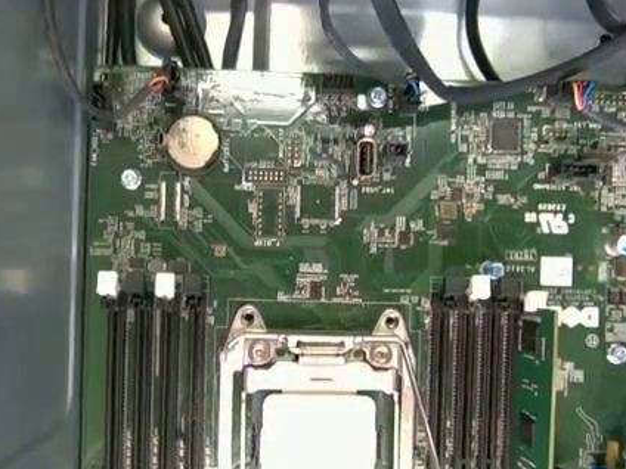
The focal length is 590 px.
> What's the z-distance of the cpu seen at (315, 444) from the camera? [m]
roughly 0.216 m
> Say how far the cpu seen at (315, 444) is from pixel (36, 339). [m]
roughly 0.106 m
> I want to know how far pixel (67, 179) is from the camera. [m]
roughly 0.209 m
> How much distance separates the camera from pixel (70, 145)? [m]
roughly 0.213 m
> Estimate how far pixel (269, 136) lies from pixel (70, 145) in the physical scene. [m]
roughly 0.074 m
